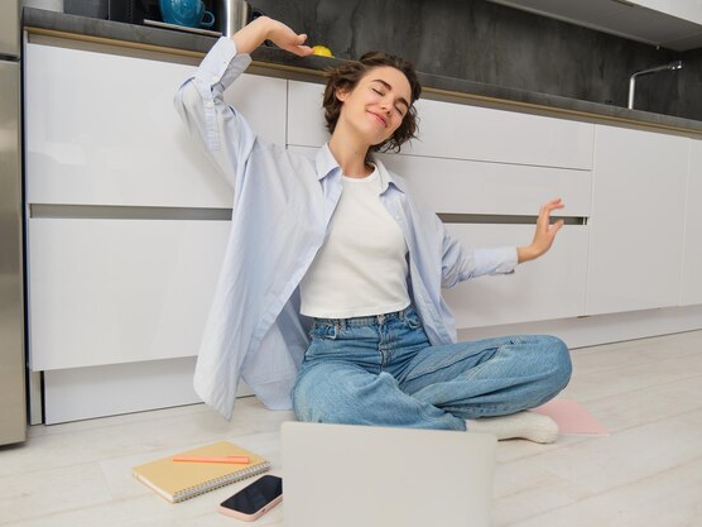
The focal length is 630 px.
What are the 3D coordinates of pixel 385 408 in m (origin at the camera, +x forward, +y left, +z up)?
(1.28, -0.07, -0.29)

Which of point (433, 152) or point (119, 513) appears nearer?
point (119, 513)

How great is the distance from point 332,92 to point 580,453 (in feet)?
3.40

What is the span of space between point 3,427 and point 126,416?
31 cm

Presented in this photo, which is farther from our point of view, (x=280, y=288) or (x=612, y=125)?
(x=612, y=125)

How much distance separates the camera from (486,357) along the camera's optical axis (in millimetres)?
1479

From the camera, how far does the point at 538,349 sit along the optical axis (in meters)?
1.44

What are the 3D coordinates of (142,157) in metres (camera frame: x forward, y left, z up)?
(1.46, 0.48, 0.24)

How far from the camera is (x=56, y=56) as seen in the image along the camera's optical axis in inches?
52.7

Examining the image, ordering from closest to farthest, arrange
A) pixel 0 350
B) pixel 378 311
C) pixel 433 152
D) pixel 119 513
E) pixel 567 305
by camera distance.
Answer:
pixel 119 513
pixel 0 350
pixel 378 311
pixel 433 152
pixel 567 305

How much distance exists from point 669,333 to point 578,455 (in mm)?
1683

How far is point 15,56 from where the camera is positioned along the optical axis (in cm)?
123

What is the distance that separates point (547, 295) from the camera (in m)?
2.23

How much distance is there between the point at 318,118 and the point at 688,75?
2723 millimetres

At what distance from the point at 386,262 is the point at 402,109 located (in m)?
0.37

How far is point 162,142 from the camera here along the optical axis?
1.47 meters

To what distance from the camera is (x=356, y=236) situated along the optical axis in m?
1.49

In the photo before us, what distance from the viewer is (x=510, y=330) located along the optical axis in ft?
7.35

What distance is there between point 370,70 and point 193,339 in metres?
0.79

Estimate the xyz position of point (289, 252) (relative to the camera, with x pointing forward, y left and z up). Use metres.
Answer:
(1.45, 0.14, 0.03)

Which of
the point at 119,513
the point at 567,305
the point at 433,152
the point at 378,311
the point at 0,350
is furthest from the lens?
the point at 567,305

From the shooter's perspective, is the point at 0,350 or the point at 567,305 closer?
the point at 0,350

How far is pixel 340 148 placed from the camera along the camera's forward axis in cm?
156
